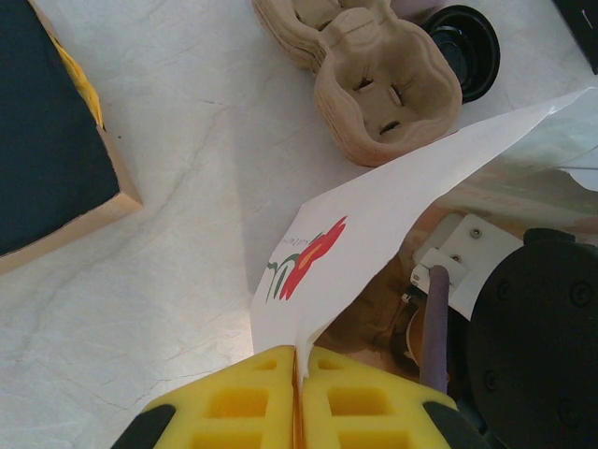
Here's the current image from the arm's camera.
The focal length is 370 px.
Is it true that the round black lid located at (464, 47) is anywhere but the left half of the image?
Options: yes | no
yes
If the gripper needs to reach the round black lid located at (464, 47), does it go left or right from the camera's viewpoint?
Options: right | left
right
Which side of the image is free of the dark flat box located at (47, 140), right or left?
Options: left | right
right
